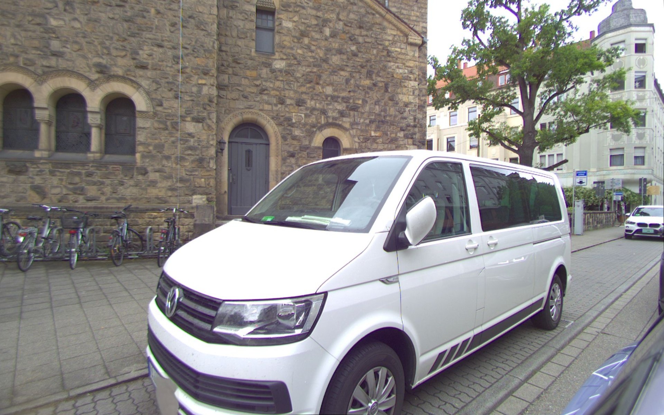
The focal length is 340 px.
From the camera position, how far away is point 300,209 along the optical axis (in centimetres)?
327

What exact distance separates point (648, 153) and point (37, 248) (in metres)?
45.7

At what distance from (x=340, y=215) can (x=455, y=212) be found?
3.76 ft

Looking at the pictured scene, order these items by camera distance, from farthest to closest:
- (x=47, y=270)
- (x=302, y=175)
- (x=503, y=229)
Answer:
1. (x=47, y=270)
2. (x=302, y=175)
3. (x=503, y=229)

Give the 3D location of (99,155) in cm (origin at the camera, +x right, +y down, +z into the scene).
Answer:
(-550, -111, 826)

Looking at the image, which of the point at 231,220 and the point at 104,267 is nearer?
the point at 231,220

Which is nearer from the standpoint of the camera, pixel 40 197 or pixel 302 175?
pixel 302 175

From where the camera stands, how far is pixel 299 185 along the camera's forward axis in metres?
3.45

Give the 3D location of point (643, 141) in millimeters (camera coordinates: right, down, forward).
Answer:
(30535, -5768, 33148)

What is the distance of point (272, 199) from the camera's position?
341 centimetres

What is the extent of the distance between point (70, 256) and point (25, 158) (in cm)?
317

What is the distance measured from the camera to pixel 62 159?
7.95 meters

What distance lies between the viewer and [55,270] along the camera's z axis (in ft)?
20.8

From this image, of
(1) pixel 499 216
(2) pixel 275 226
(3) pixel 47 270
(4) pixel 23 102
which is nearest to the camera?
(2) pixel 275 226

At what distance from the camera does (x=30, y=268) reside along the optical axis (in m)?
6.51

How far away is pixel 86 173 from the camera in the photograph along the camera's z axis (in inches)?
318

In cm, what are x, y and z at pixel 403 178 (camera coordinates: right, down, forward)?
(52, -16, 238)

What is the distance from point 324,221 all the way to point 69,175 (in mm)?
8269

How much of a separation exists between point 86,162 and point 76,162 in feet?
0.63

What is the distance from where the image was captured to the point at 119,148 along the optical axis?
28.4 feet

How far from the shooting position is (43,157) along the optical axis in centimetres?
794

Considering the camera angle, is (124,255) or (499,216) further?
(124,255)

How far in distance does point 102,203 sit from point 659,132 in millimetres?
56627
